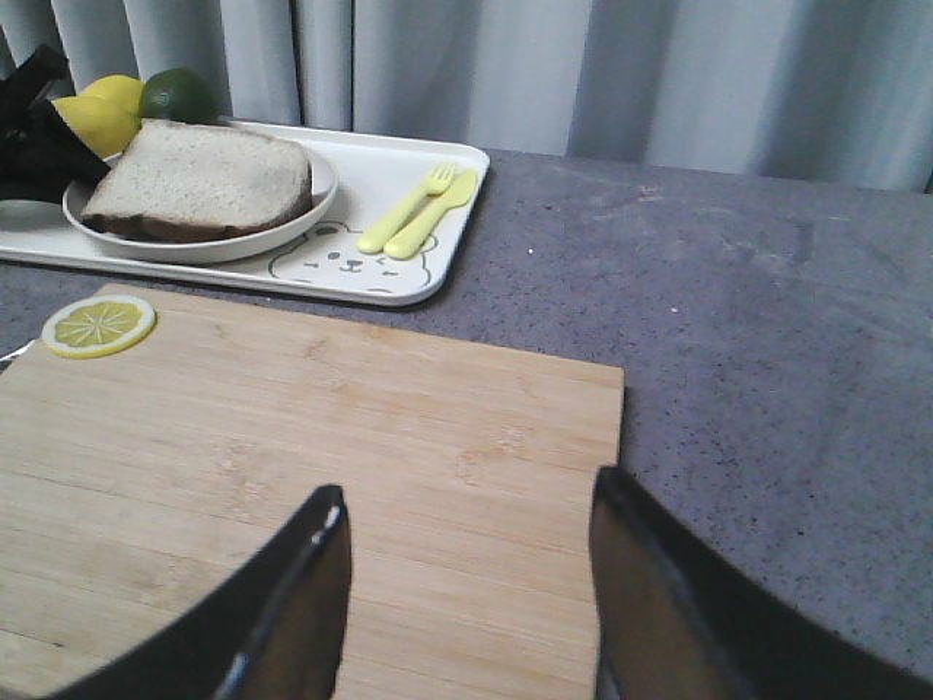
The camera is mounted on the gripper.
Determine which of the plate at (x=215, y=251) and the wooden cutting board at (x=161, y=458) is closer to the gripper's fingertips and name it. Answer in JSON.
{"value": "wooden cutting board"}
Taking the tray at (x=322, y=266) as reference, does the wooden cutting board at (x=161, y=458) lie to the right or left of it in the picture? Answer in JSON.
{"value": "left"}
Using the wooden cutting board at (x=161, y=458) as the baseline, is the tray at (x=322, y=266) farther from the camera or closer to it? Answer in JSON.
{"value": "farther"}
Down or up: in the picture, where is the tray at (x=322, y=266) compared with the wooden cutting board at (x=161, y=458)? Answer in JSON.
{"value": "up"}
